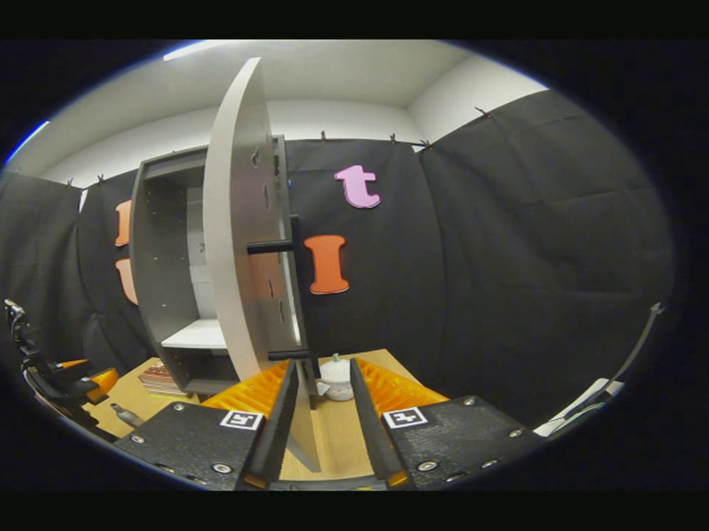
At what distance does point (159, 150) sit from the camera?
3.893 feet

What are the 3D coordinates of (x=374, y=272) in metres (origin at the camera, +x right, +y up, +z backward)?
(0.098, -0.039, -1.157)

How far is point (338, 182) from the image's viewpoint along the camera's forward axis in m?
1.129

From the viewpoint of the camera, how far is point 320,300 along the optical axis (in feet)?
3.641

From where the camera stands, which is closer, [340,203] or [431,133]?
[340,203]

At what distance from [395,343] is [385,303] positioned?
0.260 meters

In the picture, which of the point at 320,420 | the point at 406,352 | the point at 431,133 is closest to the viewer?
the point at 320,420

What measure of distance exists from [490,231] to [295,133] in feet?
5.499

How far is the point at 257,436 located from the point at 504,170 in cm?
120.4

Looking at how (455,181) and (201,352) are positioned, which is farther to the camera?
(455,181)

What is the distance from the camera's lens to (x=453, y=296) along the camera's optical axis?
117.1cm

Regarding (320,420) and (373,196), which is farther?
(373,196)

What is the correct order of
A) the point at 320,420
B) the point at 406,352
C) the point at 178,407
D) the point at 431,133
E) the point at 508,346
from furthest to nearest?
the point at 431,133, the point at 406,352, the point at 508,346, the point at 320,420, the point at 178,407

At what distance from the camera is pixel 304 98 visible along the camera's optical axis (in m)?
1.667

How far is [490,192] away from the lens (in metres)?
0.929

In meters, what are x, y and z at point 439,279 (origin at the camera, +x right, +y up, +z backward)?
(0.466, -0.085, -1.211)

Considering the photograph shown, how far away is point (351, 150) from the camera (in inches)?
45.45

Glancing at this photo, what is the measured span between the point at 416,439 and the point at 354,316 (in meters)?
1.109

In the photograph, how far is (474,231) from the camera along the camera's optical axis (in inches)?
41.11

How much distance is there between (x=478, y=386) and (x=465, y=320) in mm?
437

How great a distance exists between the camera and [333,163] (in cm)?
113.0

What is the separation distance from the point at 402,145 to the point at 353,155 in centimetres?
32.5

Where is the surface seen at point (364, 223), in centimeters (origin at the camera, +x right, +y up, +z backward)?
(5.3, 23.5, -115.0)
